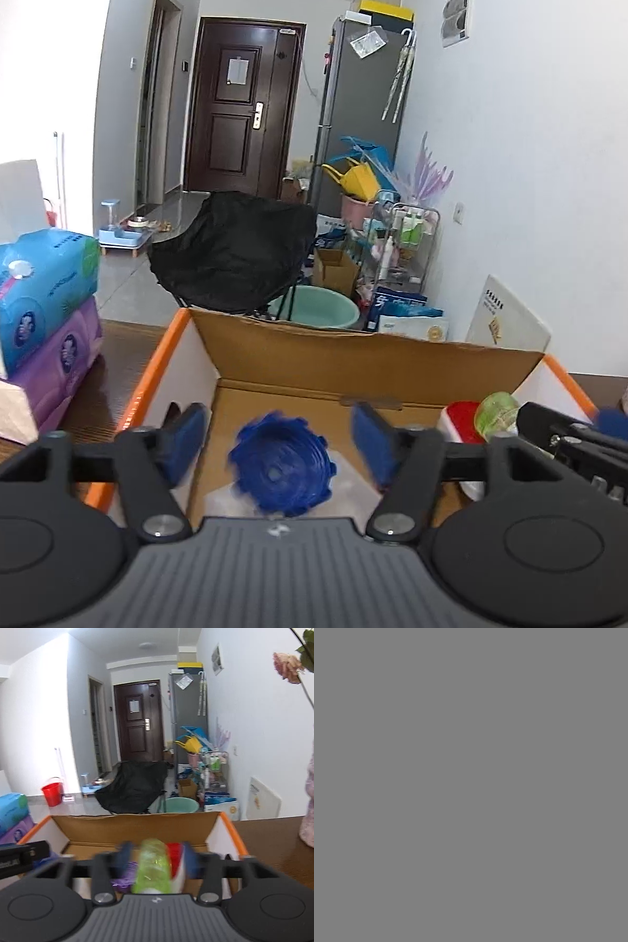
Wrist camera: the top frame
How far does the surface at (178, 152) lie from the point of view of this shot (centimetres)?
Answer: approximately 385.4 centimetres
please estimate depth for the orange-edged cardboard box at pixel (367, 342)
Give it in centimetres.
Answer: approximately 30.6 centimetres
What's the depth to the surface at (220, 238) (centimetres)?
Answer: approximately 148.8 centimetres
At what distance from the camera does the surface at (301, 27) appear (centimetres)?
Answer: approximately 342.4 centimetres
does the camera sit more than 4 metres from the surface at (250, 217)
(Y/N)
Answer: N
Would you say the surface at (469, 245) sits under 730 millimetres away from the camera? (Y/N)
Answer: N
